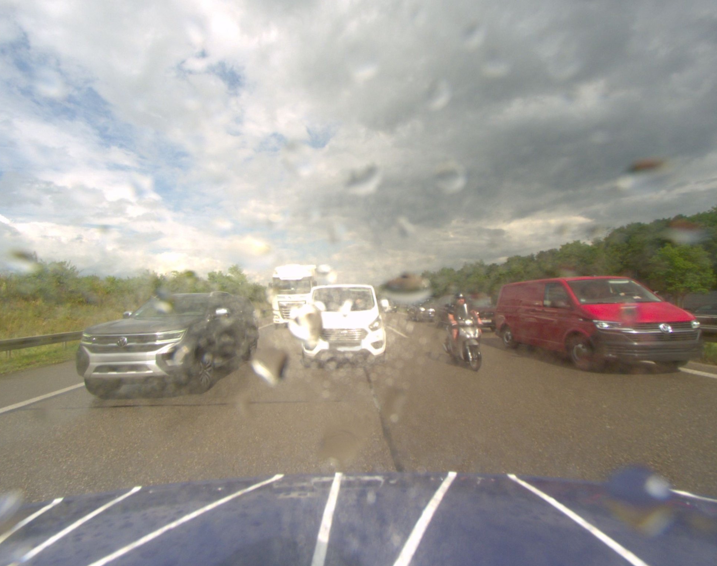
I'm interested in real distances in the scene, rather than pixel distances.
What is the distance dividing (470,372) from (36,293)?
23.7 meters

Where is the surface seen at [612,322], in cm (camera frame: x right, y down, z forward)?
(457, 73, 633)

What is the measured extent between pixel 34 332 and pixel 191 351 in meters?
16.6

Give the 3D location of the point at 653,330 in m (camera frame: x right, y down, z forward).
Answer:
(5.07, 0.83, 6.08)

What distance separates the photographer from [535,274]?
68.6 meters

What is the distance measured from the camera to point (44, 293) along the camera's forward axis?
18530 mm

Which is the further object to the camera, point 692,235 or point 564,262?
point 692,235

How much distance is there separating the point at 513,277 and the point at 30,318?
258 ft

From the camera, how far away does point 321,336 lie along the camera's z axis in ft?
23.5

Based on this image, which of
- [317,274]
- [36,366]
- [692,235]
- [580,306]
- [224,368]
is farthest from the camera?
[692,235]

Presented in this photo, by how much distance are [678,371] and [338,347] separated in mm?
6083

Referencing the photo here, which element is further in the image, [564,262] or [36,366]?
[564,262]

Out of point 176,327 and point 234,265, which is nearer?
point 176,327

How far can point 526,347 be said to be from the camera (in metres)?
8.80

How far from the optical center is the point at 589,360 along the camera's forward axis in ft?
21.6

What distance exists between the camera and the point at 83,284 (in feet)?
72.0

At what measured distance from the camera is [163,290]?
3191cm

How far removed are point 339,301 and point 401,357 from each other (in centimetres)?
295

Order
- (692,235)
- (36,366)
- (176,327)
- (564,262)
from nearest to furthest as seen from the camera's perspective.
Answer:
(176,327) → (36,366) → (564,262) → (692,235)

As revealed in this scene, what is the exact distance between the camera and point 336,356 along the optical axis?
286 inches

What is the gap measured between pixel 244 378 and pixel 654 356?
768 cm

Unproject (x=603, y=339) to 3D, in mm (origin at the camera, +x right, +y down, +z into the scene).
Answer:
(4392, 1032, 6279)

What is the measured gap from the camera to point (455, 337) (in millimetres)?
7829
